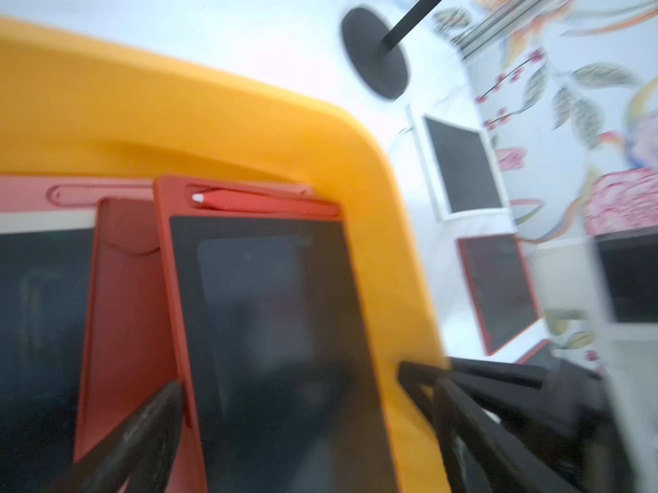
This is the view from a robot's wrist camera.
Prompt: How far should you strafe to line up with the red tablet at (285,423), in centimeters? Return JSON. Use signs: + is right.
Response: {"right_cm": -1.2}

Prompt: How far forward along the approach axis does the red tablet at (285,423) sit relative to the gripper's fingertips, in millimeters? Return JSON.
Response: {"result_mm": 16}

